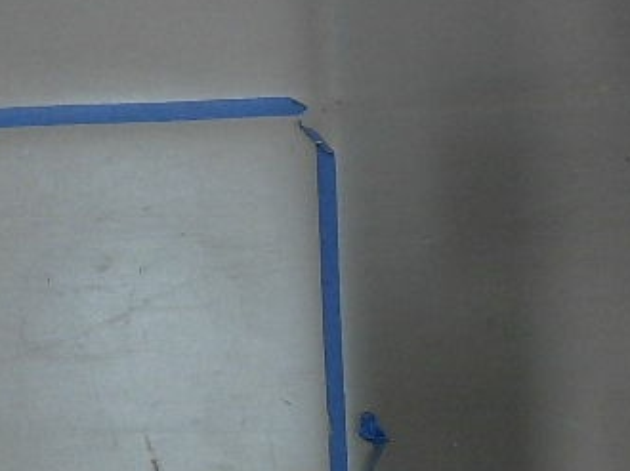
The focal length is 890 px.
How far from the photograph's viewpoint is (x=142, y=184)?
18.39 inches

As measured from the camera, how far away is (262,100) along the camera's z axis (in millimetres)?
460

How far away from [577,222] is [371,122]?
12.0cm

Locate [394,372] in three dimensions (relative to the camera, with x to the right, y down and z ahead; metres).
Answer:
(0.043, 0.074, 0.475)

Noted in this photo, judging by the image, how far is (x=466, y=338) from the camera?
1.550 ft

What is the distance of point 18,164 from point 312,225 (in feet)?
0.502

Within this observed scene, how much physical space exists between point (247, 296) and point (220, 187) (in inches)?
2.31

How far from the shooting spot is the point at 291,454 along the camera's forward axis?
0.481 meters

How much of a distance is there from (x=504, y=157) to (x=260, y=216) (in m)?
0.130

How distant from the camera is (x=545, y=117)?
0.458 metres

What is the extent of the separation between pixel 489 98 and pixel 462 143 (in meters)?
0.027

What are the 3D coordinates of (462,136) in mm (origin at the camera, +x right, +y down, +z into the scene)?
(76, -51, 460)

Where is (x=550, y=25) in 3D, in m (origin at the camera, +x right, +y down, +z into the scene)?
(0.120, -0.106, 0.452)

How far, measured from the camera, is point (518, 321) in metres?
0.471

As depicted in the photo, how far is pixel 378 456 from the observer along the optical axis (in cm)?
48.0

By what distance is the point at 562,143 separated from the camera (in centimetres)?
46.0

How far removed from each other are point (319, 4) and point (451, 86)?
0.256 ft

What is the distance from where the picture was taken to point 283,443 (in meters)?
0.480
